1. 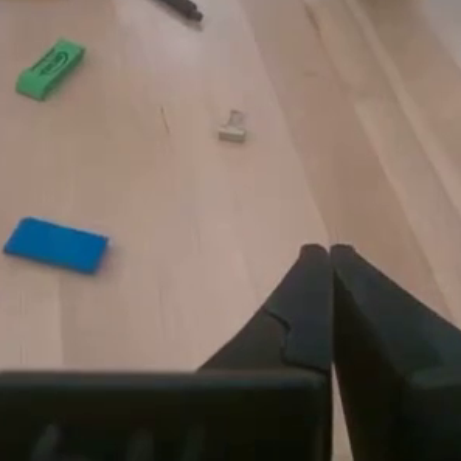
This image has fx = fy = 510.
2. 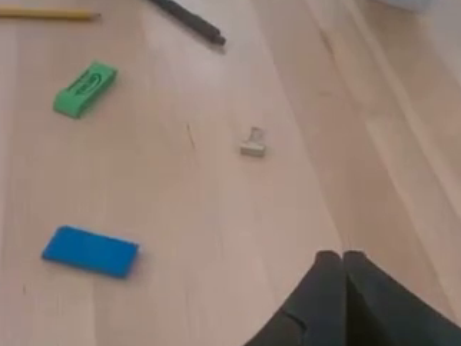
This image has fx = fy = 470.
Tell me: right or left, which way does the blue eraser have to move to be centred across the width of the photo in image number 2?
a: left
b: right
b
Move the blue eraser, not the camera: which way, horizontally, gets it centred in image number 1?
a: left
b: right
b
